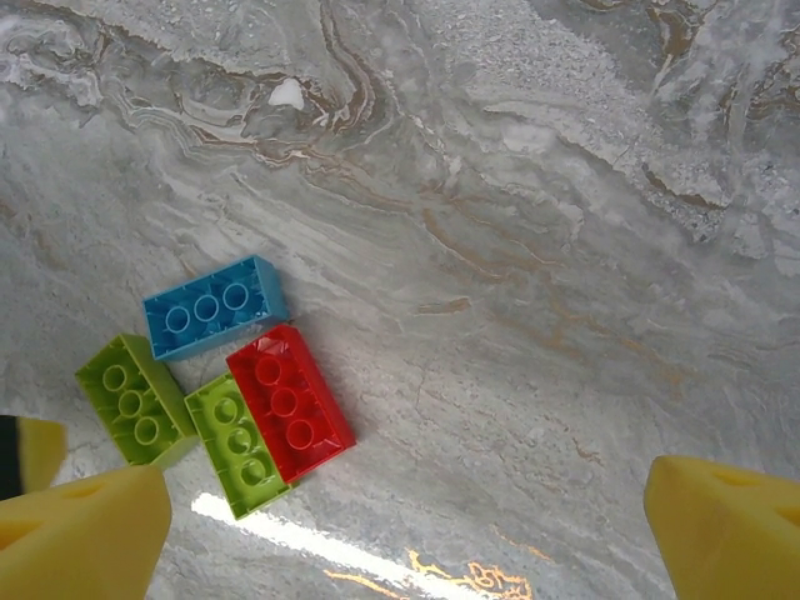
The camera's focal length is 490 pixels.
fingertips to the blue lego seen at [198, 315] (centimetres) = 17
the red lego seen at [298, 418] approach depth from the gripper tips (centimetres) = 11
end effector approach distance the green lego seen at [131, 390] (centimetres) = 12
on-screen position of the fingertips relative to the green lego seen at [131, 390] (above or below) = below
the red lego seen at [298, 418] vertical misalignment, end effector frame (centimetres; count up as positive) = -7
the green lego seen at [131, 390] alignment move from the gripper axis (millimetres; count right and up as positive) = (-131, -68)
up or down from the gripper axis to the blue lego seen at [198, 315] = down
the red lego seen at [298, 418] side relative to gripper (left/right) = left
